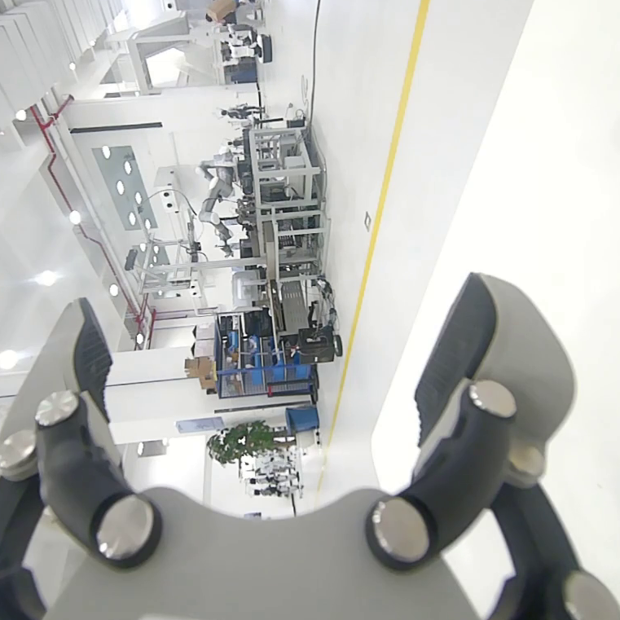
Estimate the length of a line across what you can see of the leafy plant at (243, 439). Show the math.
Actual size ≈ 113.2 cm
Edge pixels: (208, 452), (273, 430)
Size in pixels = √((273 - 208)² + (452 - 430)²) = 69 px
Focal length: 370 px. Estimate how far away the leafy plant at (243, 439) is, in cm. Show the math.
Distance from the camera = focal length · actual size / size in pixels = 370 · 113.2 / 69 = 607.0 cm
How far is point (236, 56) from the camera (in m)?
5.393
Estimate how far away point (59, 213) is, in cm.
572.4
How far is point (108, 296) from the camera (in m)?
6.948
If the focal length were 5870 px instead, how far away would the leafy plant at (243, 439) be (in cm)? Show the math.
Distance from the camera = focal length · actual size / size in pixels = 5870 · 113.2 / 69 = 9630.2 cm
